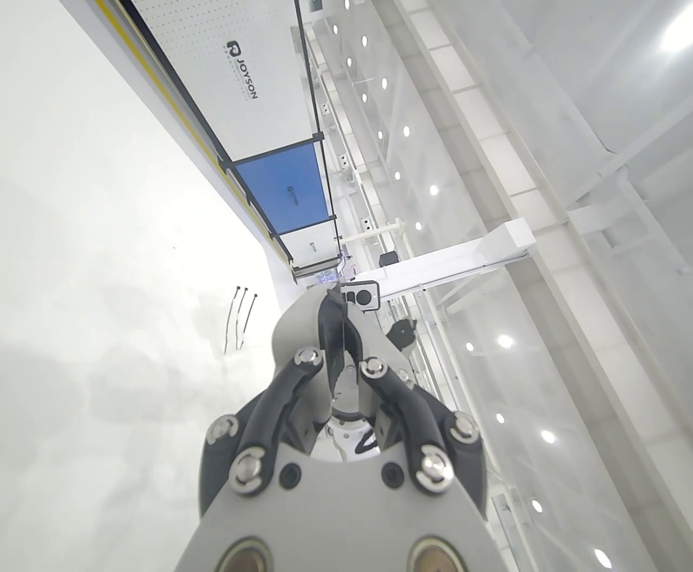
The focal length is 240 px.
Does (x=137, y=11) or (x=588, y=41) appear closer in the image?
(x=137, y=11)

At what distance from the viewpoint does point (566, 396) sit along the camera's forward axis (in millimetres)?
2989

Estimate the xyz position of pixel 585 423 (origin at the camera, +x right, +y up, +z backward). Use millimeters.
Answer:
(2927, -1575, -2872)

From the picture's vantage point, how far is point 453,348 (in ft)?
15.738

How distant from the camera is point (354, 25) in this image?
490.4 centimetres

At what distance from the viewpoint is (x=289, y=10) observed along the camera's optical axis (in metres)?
1.247

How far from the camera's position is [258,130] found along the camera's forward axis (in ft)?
5.506

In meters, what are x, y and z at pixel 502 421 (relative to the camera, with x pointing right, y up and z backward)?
(2.679, -2.148, -3.983)

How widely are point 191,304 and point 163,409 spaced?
5.08 inches

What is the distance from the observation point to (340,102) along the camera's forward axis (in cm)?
542.1

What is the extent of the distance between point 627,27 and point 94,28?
4068mm

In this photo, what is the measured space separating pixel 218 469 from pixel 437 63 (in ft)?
17.006

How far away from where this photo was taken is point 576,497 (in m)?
3.087

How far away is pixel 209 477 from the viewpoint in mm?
63

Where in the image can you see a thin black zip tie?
(237, 289)

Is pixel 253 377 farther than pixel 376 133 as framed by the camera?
No

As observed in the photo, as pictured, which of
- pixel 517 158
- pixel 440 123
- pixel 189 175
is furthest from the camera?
pixel 440 123

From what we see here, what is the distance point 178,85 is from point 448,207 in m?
3.921
